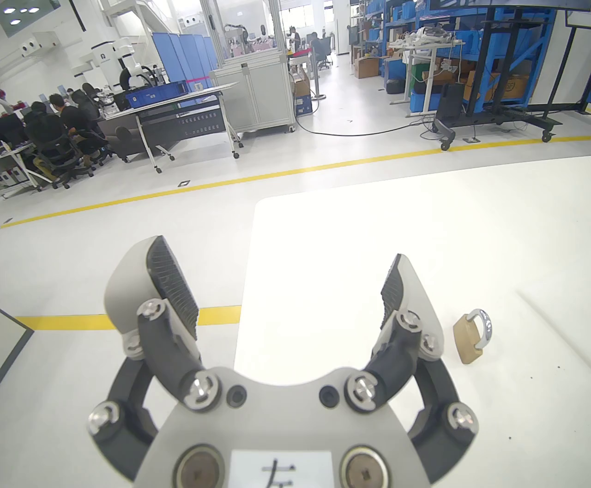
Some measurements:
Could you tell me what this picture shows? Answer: A two-fingered robot gripper is held over a white table with a brass padlock on it, in a large, bright workshop with desks, seated people and blue shelving in the background.
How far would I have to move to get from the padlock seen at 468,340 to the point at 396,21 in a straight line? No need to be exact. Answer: approximately 5.8m
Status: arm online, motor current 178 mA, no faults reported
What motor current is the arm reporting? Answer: 178 mA
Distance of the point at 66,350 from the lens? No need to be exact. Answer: approximately 1.1m
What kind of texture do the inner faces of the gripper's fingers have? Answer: Dark, ridged pads
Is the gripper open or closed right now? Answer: The gripper is open, with its two fingers spread wide apart.
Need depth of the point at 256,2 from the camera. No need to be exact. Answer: approximately 2.3m
